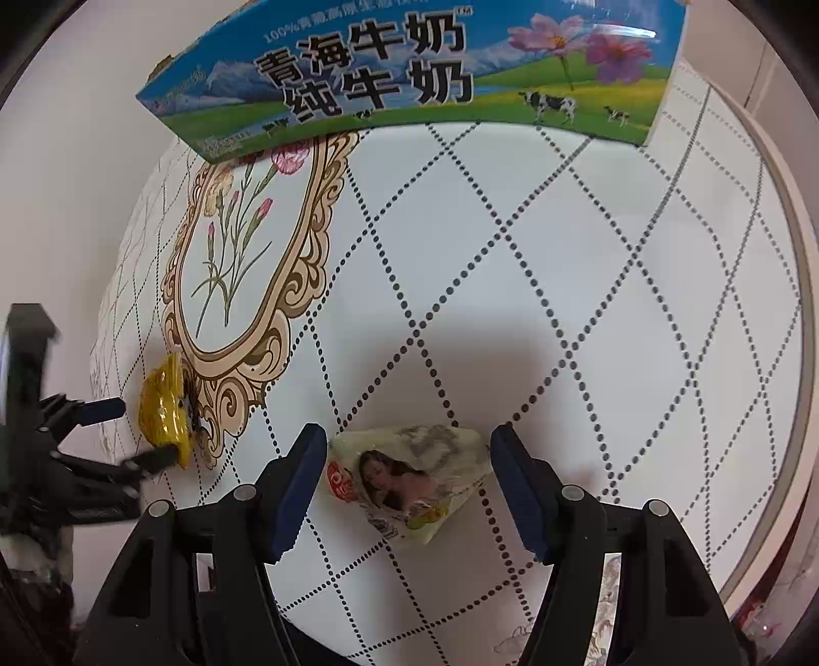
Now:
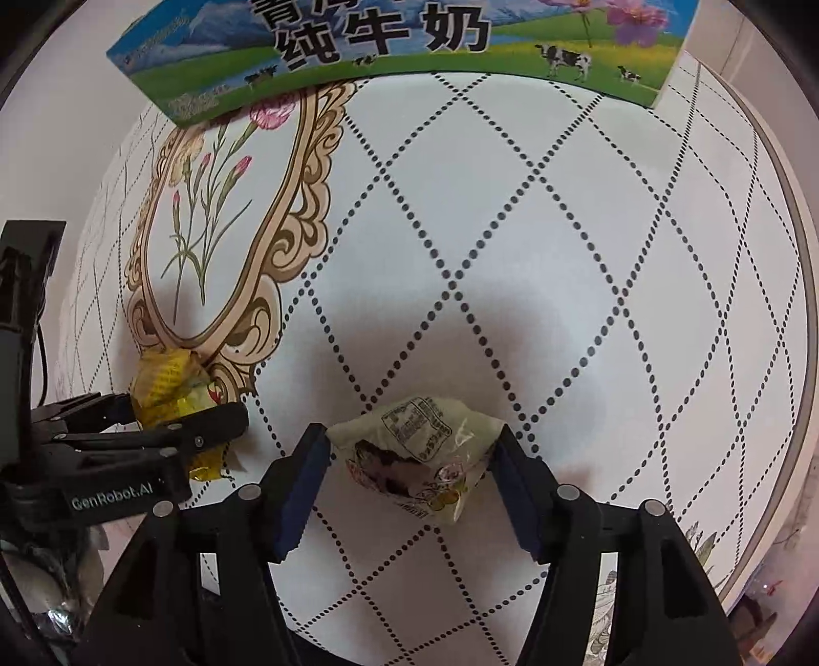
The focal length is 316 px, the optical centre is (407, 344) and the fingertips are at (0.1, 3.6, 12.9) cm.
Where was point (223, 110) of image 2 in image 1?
[249, 151]
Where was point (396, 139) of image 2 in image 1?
[384, 195]
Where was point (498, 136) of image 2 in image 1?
[475, 194]
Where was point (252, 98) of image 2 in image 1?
[272, 143]
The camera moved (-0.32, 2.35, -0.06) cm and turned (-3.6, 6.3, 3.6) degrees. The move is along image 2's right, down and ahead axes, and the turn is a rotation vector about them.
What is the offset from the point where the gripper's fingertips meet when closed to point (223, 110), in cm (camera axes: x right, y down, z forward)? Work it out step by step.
In image 1: (249, 151)
Lens distortion: too large to triangulate
Estimated depth ≈ 15.0 cm
Right of the camera ≈ -13.2 cm
Down from the camera ≈ -16.9 cm
From the fingertips = (right, down, depth) − fingertips = (-13.2, -16.9, 15.0) − (0.1, 3.6, 12.9) = (-13.3, -20.5, 2.1) cm
Between the fingers? no
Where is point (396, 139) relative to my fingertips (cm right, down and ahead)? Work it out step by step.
In image 1: (384, 195)
Lens distortion: too large to triangulate
Estimated depth ≈ 12.5 cm
Right of the camera ≈ -0.5 cm
Down from the camera ≈ -9.6 cm
From the fingertips = (right, down, depth) − fingertips = (-0.5, -9.6, 12.5) − (0.1, 3.6, 12.9) = (-0.6, -13.2, -0.4) cm
Between the fingers? no
